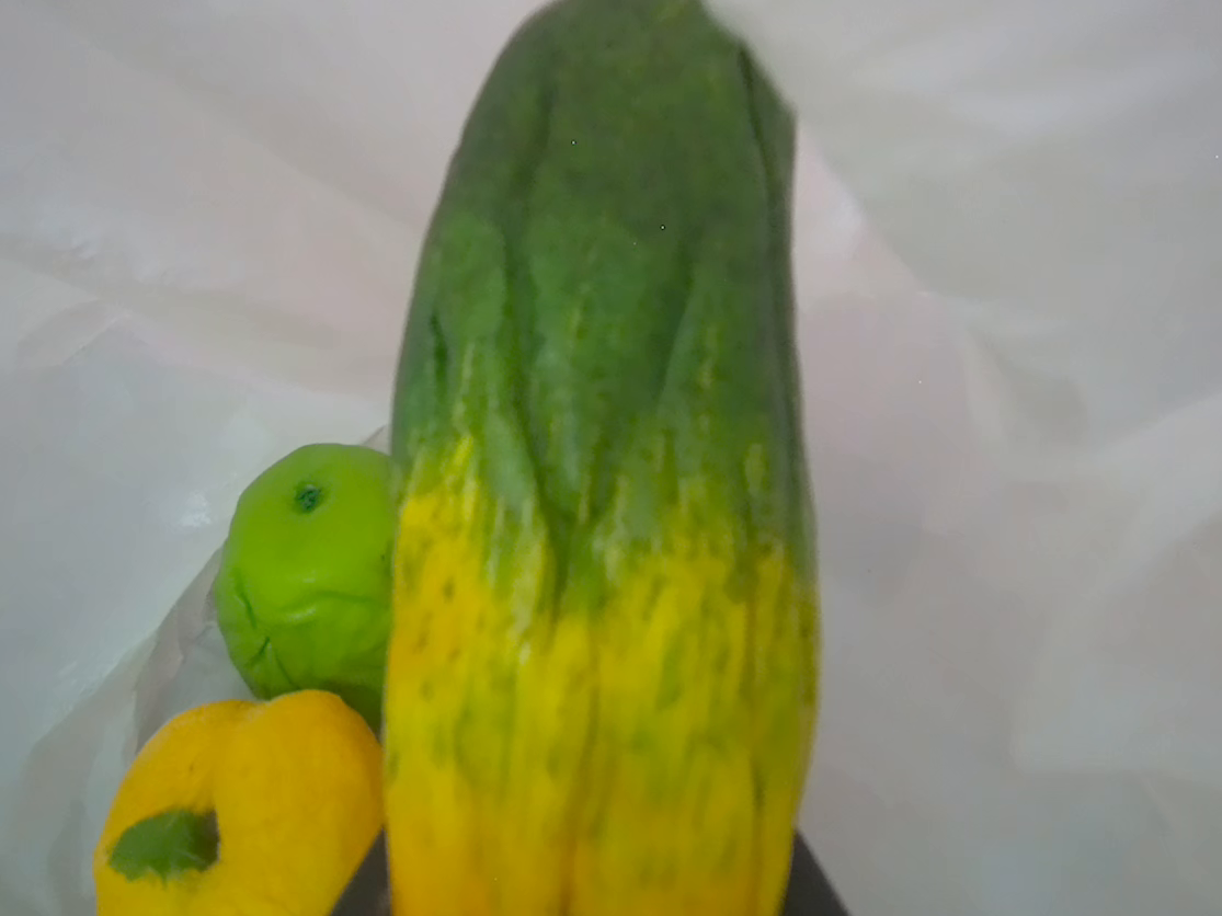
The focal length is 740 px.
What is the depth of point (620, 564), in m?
0.060
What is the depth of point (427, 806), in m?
0.063
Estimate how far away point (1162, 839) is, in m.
0.199
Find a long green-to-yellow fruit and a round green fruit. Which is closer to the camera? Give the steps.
Long green-to-yellow fruit: pixel (596, 550), depth: about 6.1 cm
Round green fruit: pixel (306, 567), depth: about 21.0 cm
Depths: 6.1 < 21.0
Answer: long green-to-yellow fruit
